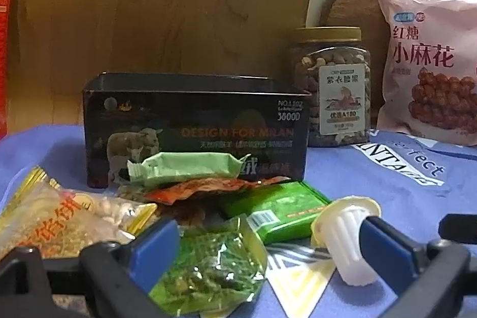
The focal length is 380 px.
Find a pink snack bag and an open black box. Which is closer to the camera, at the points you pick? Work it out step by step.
Pink snack bag: at (447, 75), depth ≈ 50.0 cm
Open black box: at (195, 123), depth ≈ 31.6 cm
Comparison: 31.6 < 50.0
Answer: open black box
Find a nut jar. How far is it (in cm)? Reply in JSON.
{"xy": [333, 87], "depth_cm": 47.2}
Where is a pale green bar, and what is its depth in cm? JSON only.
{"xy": [189, 165], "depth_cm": 27.6}
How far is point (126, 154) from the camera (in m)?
0.303
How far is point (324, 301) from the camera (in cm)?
20.2
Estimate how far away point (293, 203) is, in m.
0.278
